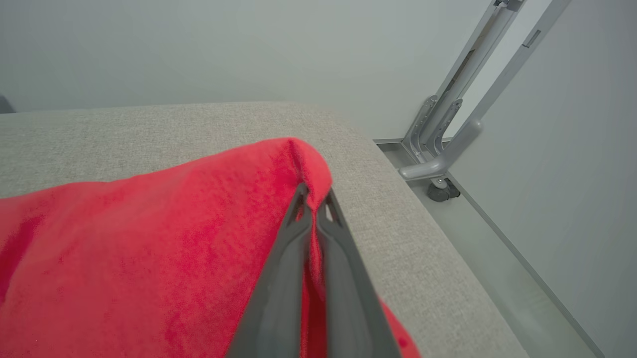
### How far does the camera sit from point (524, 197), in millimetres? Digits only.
510

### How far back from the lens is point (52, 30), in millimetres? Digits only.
345

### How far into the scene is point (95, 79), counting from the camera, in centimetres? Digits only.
41

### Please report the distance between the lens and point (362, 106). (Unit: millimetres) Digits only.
647

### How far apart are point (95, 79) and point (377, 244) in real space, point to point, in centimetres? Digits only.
54

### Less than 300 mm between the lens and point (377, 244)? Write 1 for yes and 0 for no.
1

